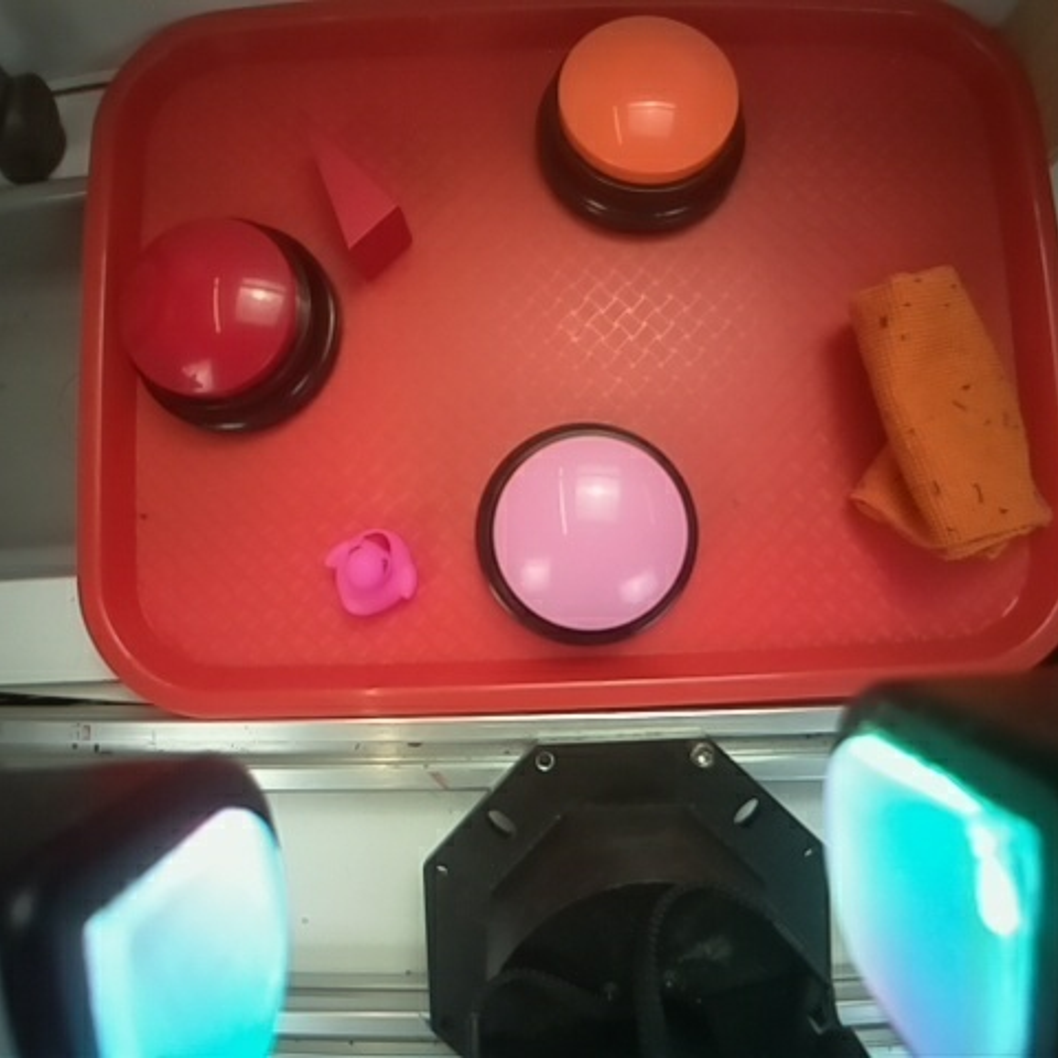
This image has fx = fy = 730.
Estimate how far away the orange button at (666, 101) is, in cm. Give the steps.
Actual size ≈ 7.3 cm
Endpoints: (556, 101), (739, 101)
Size in pixels = 739 - 556 = 183 px
Distance from the camera = focal length * actual size / size in pixels = 730 * 7.3 / 183 = 29.1 cm
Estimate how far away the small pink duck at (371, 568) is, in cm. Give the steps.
Actual size ≈ 3.1 cm
Endpoints: (359, 537), (387, 609)
Size in pixels = sqrt((387 - 359)^2 + (609 - 537)^2) = 77 px
Distance from the camera = focal length * actual size / size in pixels = 730 * 3.1 / 77 = 29.4 cm
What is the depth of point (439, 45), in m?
0.315
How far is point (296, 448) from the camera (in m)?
0.308
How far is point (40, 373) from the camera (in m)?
0.318
